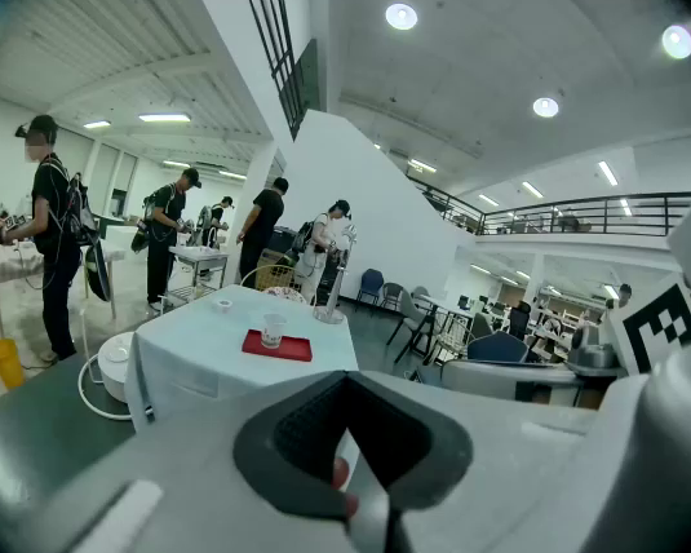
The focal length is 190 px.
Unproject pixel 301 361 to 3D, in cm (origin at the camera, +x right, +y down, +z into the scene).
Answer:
(-12.3, 23.9, 51.9)

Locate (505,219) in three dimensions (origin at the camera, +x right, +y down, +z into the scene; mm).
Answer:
(4303, -1534, 4290)

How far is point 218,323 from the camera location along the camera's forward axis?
1.820 feet

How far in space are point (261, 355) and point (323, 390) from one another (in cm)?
47.9

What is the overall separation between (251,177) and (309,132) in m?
1.610

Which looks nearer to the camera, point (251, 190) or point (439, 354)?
point (439, 354)

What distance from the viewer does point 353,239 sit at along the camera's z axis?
740 mm

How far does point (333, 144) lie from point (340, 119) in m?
0.590

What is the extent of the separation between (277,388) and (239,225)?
3.062 m

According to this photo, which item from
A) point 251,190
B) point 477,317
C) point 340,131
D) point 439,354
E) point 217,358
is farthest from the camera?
point 340,131

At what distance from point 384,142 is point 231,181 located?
425.6cm

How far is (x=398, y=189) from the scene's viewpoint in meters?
3.508

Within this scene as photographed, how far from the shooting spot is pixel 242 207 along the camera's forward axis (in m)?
2.596

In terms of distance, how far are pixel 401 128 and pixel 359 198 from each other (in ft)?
10.219

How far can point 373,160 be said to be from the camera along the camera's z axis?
3.379 metres

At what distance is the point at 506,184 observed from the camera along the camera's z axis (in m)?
3.874

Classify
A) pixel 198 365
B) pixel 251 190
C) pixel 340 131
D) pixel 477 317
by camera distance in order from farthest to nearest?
pixel 340 131 > pixel 251 190 > pixel 477 317 > pixel 198 365

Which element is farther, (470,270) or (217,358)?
(470,270)

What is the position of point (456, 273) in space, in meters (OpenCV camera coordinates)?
(2.952, -0.081, 4.802)

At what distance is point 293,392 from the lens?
0.258ft

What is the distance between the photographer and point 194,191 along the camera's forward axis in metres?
4.272

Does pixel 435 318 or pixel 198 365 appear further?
pixel 435 318

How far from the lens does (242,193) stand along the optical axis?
8.444 feet
